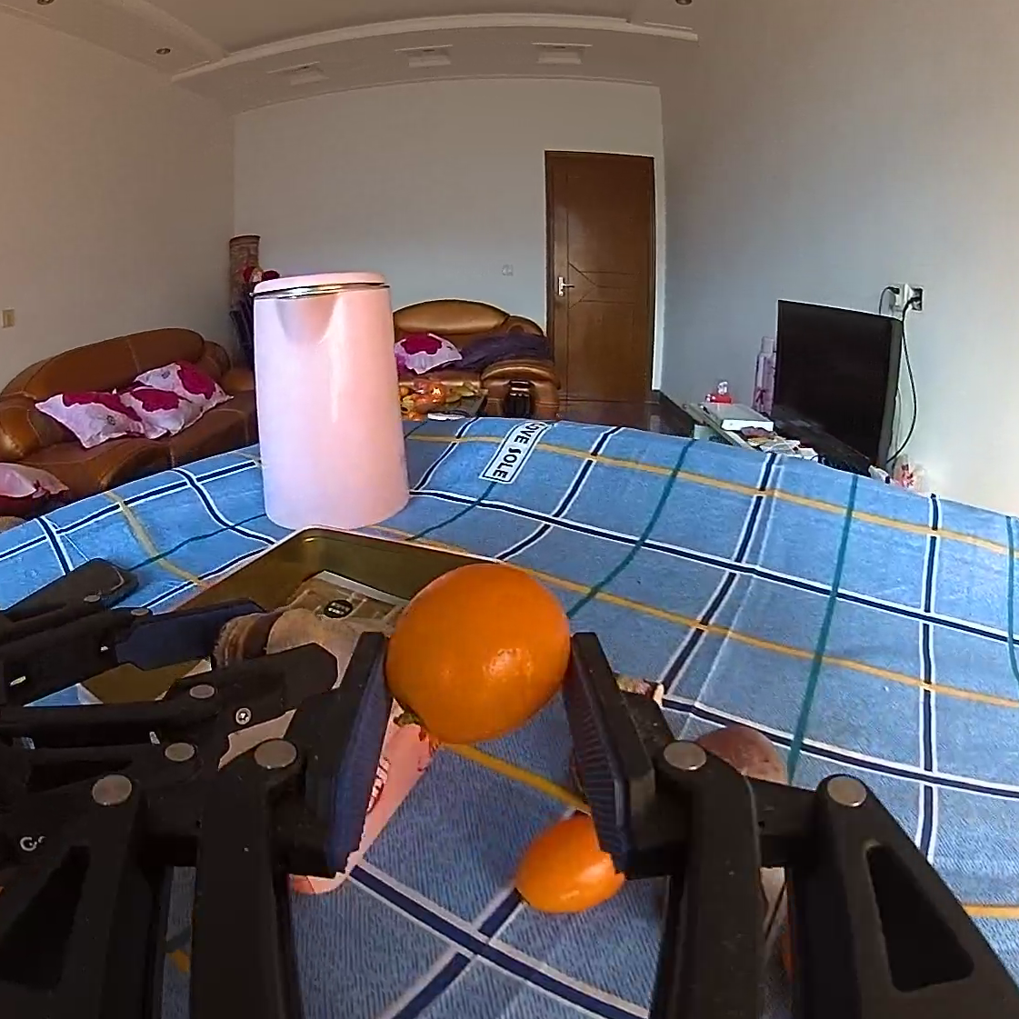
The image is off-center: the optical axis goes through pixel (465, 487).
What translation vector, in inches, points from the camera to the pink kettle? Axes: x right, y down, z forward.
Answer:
-4.6, -1.6, 17.8
